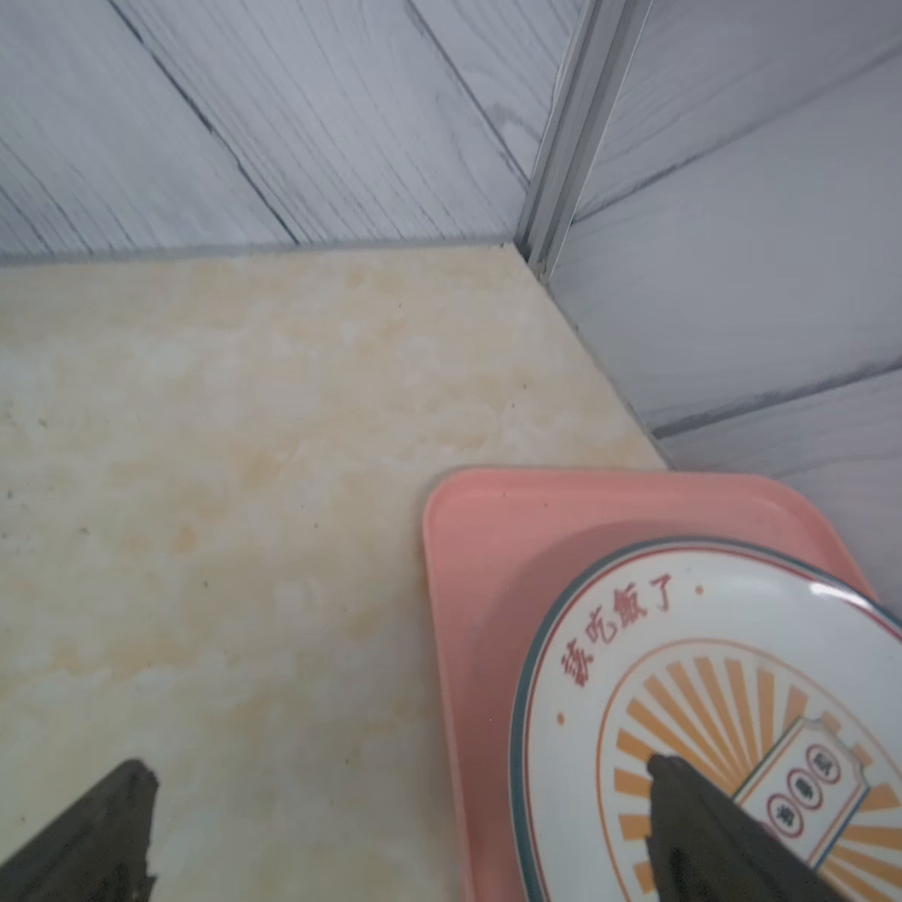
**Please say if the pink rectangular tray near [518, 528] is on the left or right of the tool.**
right

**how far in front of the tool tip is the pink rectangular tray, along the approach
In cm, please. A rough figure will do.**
14 cm

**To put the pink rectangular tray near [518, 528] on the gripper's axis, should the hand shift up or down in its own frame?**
down

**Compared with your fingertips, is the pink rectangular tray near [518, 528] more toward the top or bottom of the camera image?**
top

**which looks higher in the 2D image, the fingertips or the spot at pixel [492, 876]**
the fingertips

